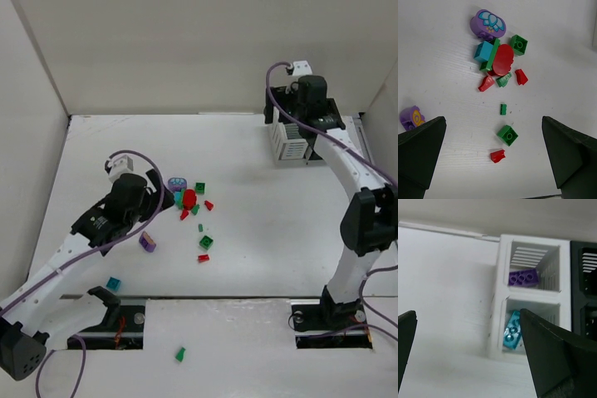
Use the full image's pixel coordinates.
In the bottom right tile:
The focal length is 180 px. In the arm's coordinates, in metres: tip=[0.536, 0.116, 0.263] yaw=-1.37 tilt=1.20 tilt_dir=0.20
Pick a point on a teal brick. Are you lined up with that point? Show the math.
Teal brick: at (512, 330)
Spot straight below the gripper: (474, 335)
Error right in the image ≈ 0.071 m
Error up in the image ≈ 0.006 m
Image right, in the arm's axes = (cos(yaw), sin(yaw)) = (cos(-1.37), sin(-1.37)) = (0.199, -0.980)
Image up, in the arm's axes = (-sin(yaw), cos(yaw)) = (0.980, 0.199)
Move = error right · image right + error up · image up = 0.071 · (0.199, -0.980) + 0.006 · (0.980, 0.199) = (0.020, -0.068) m
Goal = tip + move = (0.536, 0.116) + (0.020, -0.068) = (0.556, 0.048) m
Length of the move = √(0.020² + (-0.068)²) = 0.071 m
Lined up (within 0.02 m)? 0.071 ≥ 0.02, so no
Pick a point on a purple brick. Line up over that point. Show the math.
Purple brick: at (523, 277)
Spot straight below the gripper: (474, 335)
Error right in the image ≈ 0.099 m
Error up in the image ≈ 0.105 m
Image right, in the arm's axes = (cos(yaw), sin(yaw)) = (cos(-1.37), sin(-1.37)) = (0.199, -0.980)
Image up, in the arm's axes = (-sin(yaw), cos(yaw)) = (0.980, 0.199)
Move = error right · image right + error up · image up = 0.099 · (0.199, -0.980) + 0.105 · (0.980, 0.199) = (0.123, -0.076) m
Goal = tip + move = (0.536, 0.116) + (0.123, -0.076) = (0.659, 0.040) m
Length of the move = √(0.123² + (-0.076)²) = 0.145 m
Already lined up (within 0.02 m)? 0.145 ≥ 0.02, so no
